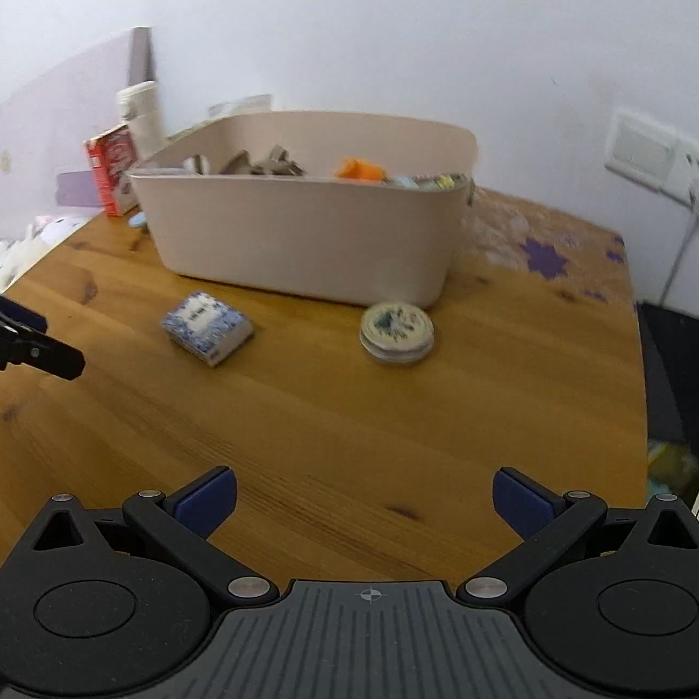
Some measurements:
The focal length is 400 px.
**Question:** Which object lies further away from the lens, the round tin at [397, 332] or the wall socket at [663, 156]?
**Answer:** The wall socket

**Question:** Width across the round tin at [397, 332], please. No need to be exact.
**Answer:** 5cm

**Question:** distance camera the beige bin at [298, 242]
No need to be exact.
**Answer:** 28cm

**Question:** how far is the wooden table at [427, 420] from the beige bin at [298, 242] in real life
No need to be exact.
**Answer:** 15cm

**Question:** How far from the blue-and-white patterned small box at [207, 327] is the wall socket at [663, 156]? No need to be exact.
**Answer:** 55cm

